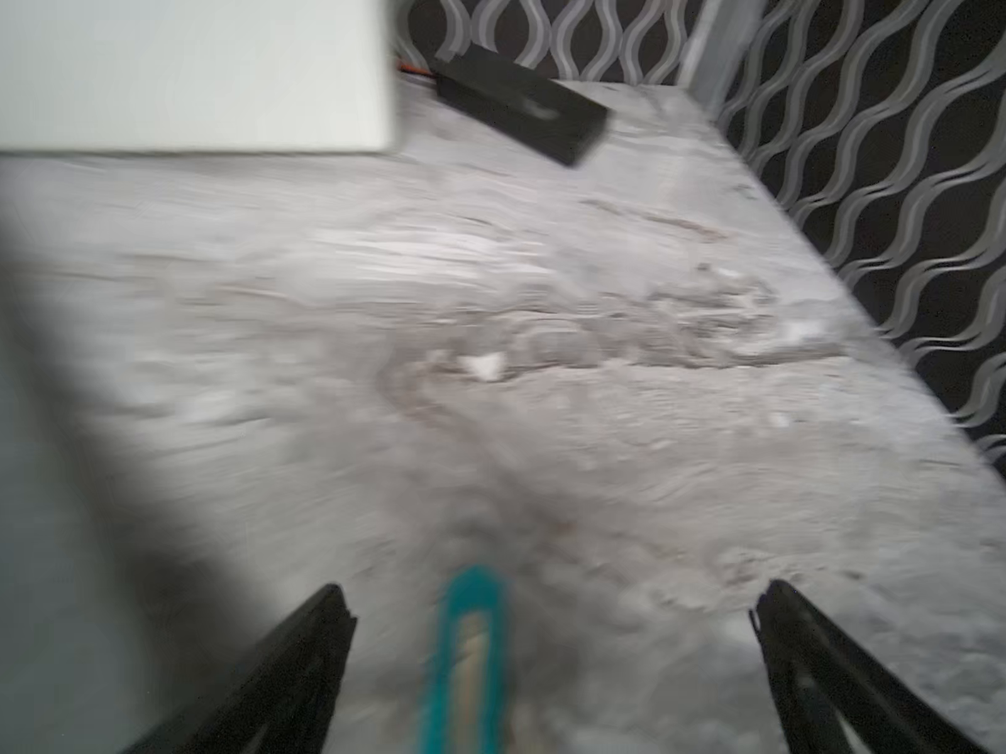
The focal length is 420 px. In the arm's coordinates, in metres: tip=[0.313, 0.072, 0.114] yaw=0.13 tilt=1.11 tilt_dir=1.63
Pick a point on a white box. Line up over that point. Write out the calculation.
White box: at (169, 71)
Spot straight below the gripper: (536, 657)
Gap right in the image ≈ -0.222 m
Gap up in the image ≈ 0.249 m
Image right, in the arm's axes = (cos(yaw), sin(yaw)) = (cos(0.13), sin(0.13)) = (0.992, 0.130)
Image up, in the arm's axes = (-sin(yaw), cos(yaw)) = (-0.130, 0.992)
Move = gap right × image right + gap up × image up = -0.222 × (0.992, 0.130) + 0.249 × (-0.130, 0.992) = (-0.253, 0.218) m
New position = tip + move = (0.313, 0.072) + (-0.253, 0.218) = (0.060, 0.290) m
Length of the move = √((-0.253)² + 0.218²) = 0.334 m
Lined up before the move (within 0.02 m)? 0.334 ≥ 0.02, so no
